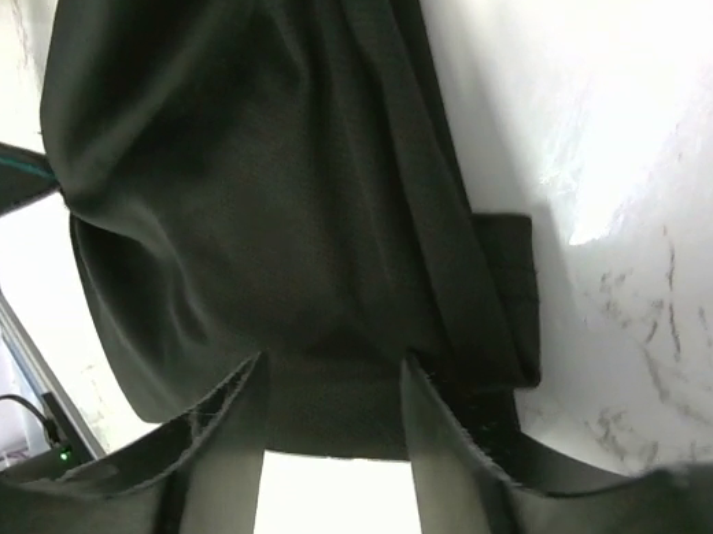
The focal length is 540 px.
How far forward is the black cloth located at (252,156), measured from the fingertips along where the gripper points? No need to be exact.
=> 5 cm
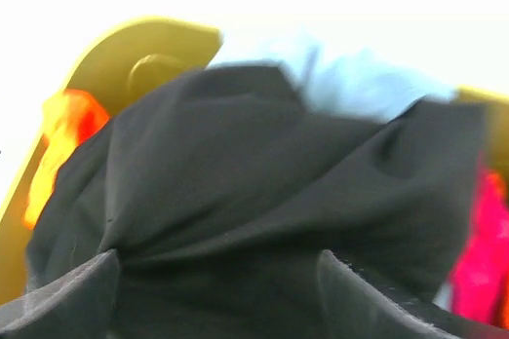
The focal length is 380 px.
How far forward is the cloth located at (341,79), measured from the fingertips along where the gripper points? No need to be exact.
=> 12 cm
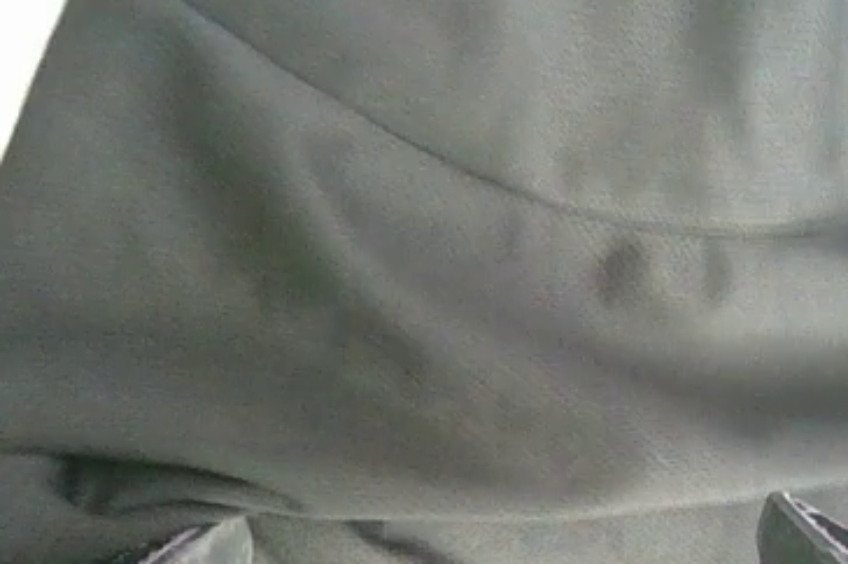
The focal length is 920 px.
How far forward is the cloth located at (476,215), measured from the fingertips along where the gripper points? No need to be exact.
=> 4 cm
